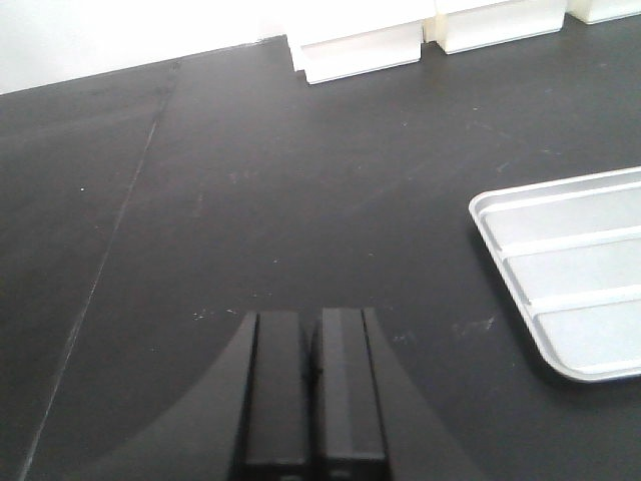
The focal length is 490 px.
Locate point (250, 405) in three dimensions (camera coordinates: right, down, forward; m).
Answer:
(-0.010, 0.031, 0.083)

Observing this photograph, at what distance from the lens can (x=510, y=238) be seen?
31.1 centimetres

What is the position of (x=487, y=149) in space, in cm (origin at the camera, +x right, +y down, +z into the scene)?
(14.2, -5.5, 39.7)

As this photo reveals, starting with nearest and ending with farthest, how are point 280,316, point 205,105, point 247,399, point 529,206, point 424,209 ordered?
point 247,399, point 280,316, point 529,206, point 424,209, point 205,105

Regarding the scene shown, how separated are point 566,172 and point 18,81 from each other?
0.77m

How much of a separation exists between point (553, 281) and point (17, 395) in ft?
1.04

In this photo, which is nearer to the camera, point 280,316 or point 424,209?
point 280,316

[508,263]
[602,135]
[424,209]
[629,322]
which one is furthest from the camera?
[602,135]

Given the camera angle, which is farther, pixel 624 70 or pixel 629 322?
pixel 624 70

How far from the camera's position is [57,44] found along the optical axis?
72.9 cm

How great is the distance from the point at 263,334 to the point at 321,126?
0.40 metres

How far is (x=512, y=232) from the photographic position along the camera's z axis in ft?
1.03

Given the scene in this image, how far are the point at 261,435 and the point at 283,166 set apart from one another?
36.9 centimetres

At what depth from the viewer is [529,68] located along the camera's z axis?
0.49 m

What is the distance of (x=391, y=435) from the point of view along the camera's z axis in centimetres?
7.3

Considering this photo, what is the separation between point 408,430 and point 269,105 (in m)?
0.50

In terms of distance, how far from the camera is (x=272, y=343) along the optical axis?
0.10 m

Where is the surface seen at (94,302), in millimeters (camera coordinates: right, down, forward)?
(-150, 58, 342)

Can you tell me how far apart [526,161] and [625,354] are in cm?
17.5

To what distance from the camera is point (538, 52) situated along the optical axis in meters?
0.52

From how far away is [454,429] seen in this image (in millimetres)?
227

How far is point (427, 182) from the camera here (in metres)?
0.38
